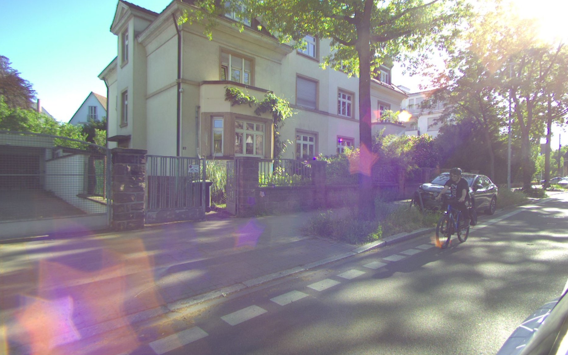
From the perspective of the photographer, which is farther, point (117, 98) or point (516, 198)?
point (117, 98)

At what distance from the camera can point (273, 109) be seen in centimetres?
1456

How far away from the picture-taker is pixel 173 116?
13.7m

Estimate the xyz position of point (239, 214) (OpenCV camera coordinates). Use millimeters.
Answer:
(-1327, 1082, 9205)

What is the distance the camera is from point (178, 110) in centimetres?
1310

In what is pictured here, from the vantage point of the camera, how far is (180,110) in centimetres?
1314

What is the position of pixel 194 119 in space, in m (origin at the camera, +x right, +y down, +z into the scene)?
(-3.95, -2.48, 13.45)

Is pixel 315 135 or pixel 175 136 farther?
pixel 315 135

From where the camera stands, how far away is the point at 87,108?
53056mm

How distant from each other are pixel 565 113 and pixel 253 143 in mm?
34380

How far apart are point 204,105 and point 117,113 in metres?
7.77

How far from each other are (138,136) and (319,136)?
10.4 metres

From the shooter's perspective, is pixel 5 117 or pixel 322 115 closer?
pixel 322 115

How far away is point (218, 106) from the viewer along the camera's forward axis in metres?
13.3

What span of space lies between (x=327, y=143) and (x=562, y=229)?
1283cm

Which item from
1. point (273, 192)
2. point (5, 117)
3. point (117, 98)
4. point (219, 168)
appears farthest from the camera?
point (5, 117)

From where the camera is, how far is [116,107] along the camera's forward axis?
1781 centimetres

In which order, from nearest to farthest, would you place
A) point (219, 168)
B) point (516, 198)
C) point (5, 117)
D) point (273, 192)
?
point (273, 192)
point (219, 168)
point (516, 198)
point (5, 117)

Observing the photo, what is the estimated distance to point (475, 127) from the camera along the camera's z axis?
26668 millimetres

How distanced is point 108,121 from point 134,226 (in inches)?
711

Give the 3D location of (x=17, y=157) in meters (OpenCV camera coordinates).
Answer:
(-16.02, -1.15, 18.30)

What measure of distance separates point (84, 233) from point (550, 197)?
1082 inches

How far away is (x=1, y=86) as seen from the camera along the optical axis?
115 feet
